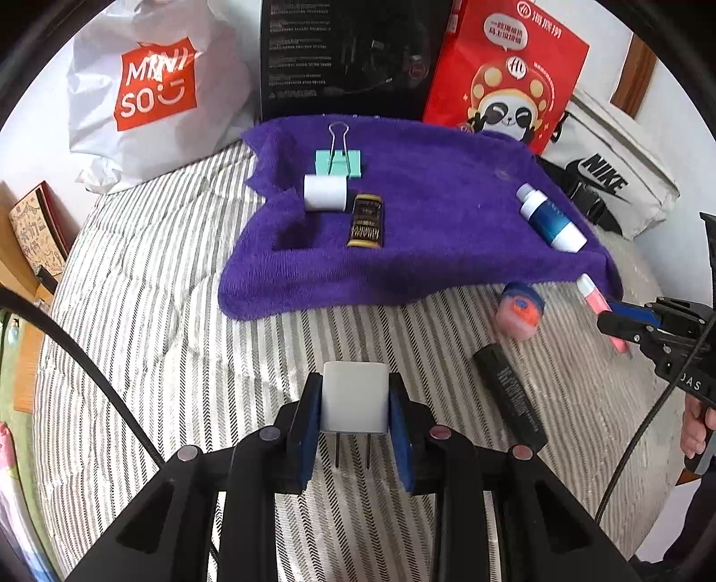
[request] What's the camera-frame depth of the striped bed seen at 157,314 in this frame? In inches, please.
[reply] Around 6.1 in.
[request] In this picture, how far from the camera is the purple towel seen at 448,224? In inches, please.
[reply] Approximately 8.6 in.
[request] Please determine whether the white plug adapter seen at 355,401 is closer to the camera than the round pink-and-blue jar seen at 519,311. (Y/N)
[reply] Y
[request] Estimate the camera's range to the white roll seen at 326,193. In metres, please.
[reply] Roughly 0.187 m.
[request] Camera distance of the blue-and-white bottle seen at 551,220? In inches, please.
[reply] That's 8.3 in.
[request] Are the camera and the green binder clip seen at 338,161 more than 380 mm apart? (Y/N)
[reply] N
